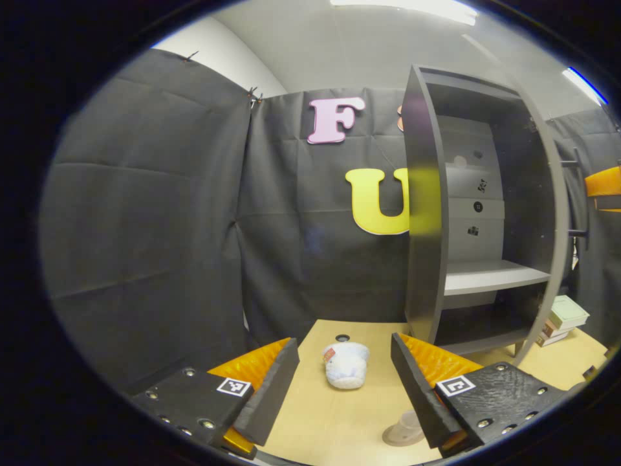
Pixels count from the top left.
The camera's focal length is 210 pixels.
Input: Can you measure the spot at (224, 117) to the small white plastic bottle @ (346, 364) in cm? Return JSON.
Output: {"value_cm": 130.4}
Input: What depth would a depth sensor at the camera report for the small white plastic bottle @ (346, 364) in cm? Return JSON.
Output: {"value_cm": 43.8}
Input: Is the gap between the camera and the tall dark grey cabinet @ (480, 207) smaller than 30 centimetres? Return JSON.
Output: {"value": false}
